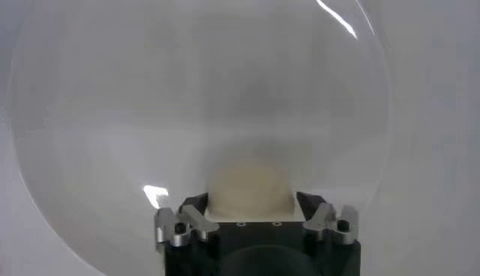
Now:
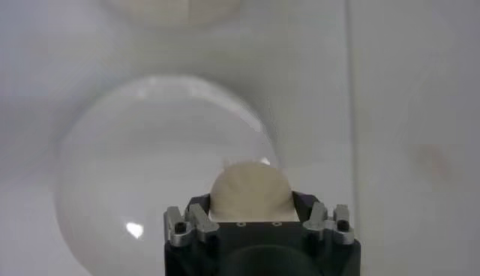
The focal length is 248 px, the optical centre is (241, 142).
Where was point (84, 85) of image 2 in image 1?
out of view
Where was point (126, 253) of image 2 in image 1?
[139, 233]
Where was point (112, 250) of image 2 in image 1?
[118, 227]
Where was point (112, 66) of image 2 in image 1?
out of view
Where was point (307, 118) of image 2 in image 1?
[442, 25]
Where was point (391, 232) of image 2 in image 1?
out of view
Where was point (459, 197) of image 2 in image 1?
out of view
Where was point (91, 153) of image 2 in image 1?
[76, 63]
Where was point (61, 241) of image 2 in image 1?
[36, 209]
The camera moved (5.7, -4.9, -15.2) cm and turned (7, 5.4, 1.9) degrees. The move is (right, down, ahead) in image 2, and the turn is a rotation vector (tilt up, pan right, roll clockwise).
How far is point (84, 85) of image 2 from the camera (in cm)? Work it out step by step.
In image 1: out of view, so can't triangulate
Depth by eye ≈ 34.2 cm
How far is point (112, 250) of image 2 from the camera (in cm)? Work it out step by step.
In image 1: (118, 227)
Lens distortion: small
With the camera's turn undone = (118, 227) rotated by (-7, -5.4, -1.9) degrees = (83, 273)
Shift in x = 83 − 112 = -29 px
Pixels from centre = 83 − 241 = -158 px
Depth = (focal length × move right − pixels from centre × move ahead) / shift = (248 × 5.7 − (-158) × (-15.2)) / (-29) = (1413.6 − 2401.6) / (-29) = -988 / (-29) = 34.1 cm
